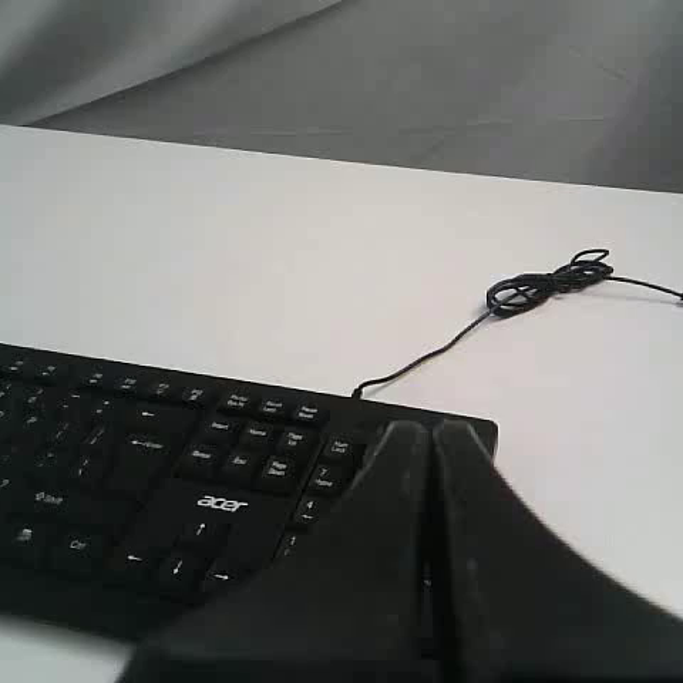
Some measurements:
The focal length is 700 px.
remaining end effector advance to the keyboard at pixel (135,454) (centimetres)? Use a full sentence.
Looking down the gripper's axis, the fingertips are behind the keyboard at pixel (135,454) by 18.7 cm.
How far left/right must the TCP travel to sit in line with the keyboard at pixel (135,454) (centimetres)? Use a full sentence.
Compared with the fingertips, the keyboard at pixel (135,454) sits off to the side by 13.2 cm left.
